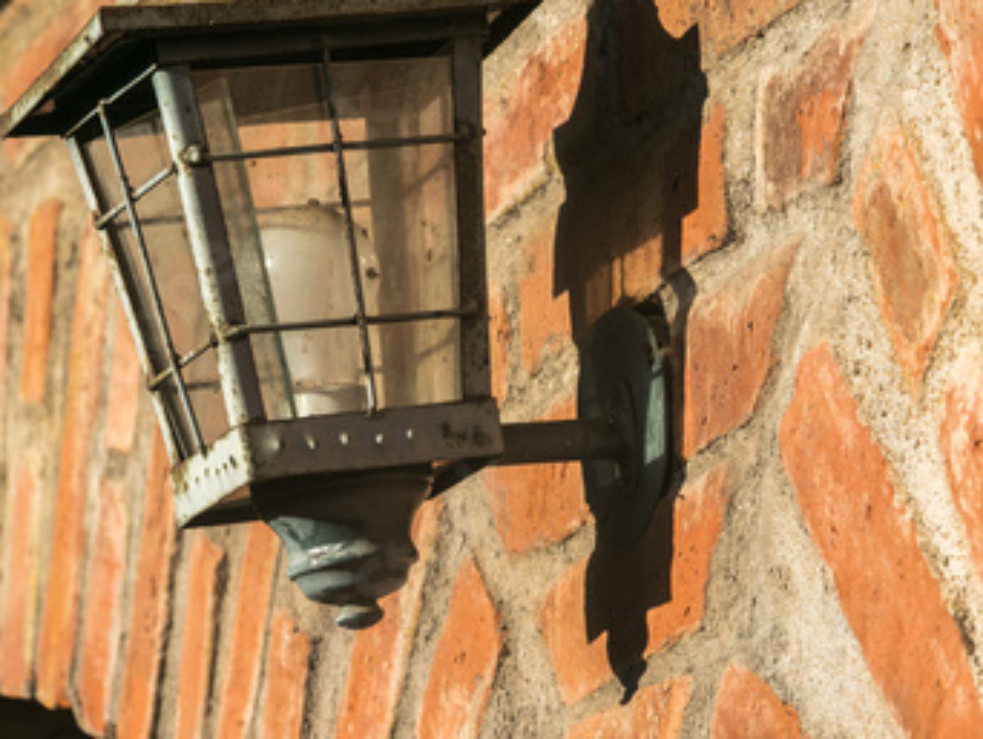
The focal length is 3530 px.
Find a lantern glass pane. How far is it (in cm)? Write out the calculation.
Location: (340, 228)
Edge pixels: (314, 64), (366, 406)
Apparent size = √((366 − 314)² + (406 − 64)²) = 346 px
True size ≈ 15.7 cm
Depth = focal length × true size ÷ apparent size = 3530 × 15.7 ÷ 346 = 160.2 cm
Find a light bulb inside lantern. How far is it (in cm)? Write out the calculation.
Location: (317, 297)
Edge pixels: (308, 205), (331, 412)
Apparent size = √((331 − 308)² + (412 − 205)²) = 208 px
True size ≈ 9.4 cm
Depth = focal length × true size ÷ apparent size = 3530 × 9.4 ÷ 208 = 159.5 cm
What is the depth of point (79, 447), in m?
2.25
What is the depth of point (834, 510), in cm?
153.2
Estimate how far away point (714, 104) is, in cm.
165.9
